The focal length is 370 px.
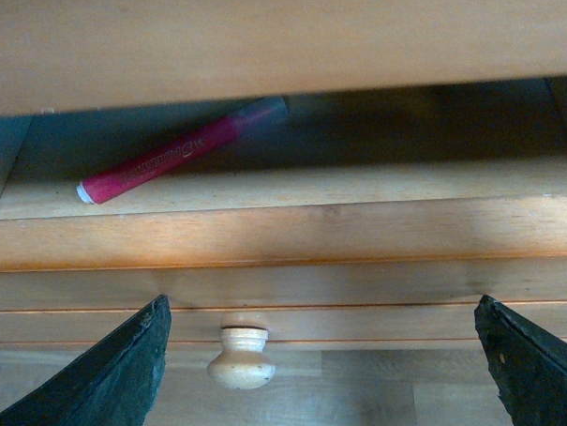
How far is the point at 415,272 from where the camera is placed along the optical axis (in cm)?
8.7

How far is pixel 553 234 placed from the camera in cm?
8.1

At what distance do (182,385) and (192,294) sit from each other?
16.01 inches

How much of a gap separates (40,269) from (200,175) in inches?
4.92

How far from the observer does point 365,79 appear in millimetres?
83

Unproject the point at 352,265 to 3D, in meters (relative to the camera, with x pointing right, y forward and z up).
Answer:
(0.015, 0.082, -0.011)

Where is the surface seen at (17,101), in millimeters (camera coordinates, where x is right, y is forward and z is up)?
(-65, 92, 27)

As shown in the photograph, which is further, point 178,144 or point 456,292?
point 178,144

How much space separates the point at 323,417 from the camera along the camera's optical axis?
1.353ft

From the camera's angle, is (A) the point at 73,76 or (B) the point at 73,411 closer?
(B) the point at 73,411

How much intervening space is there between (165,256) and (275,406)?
0.398 metres

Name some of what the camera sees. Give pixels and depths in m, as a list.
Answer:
- open drawer (285, 230): 0.082 m
- pink marker (177, 150): 0.212 m

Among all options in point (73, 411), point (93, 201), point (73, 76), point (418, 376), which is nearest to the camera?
point (73, 411)

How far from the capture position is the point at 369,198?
0.620 feet

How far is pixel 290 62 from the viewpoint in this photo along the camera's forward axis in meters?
0.079

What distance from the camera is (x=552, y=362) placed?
0.071 metres

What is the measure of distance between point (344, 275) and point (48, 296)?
0.272 feet

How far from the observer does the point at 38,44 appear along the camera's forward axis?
7.7 centimetres
